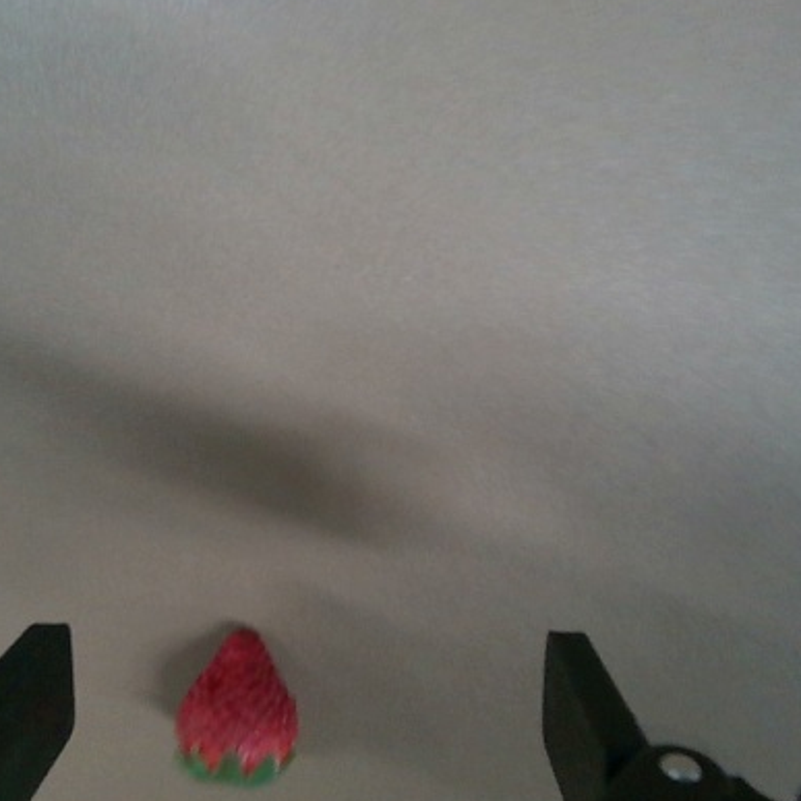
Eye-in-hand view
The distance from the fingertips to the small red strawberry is 6 centimetres.
